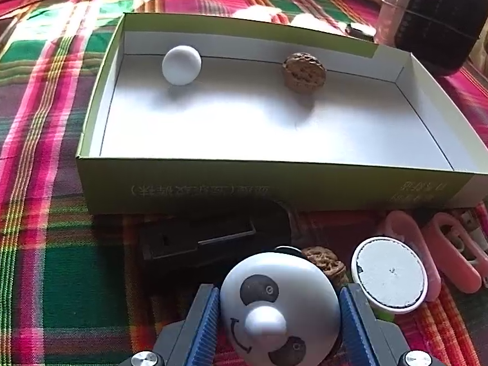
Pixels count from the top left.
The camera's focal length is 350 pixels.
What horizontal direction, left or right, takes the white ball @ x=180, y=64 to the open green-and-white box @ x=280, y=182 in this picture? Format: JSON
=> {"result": "right"}
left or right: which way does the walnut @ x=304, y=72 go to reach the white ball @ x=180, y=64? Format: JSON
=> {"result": "left"}
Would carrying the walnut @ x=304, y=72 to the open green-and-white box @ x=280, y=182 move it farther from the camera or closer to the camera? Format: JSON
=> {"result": "closer"}
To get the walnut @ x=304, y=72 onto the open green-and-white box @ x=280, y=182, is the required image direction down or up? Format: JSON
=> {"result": "down"}
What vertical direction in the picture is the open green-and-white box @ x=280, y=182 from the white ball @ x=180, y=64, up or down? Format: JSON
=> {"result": "down"}
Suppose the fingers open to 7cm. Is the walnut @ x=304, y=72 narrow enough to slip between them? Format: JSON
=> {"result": true}
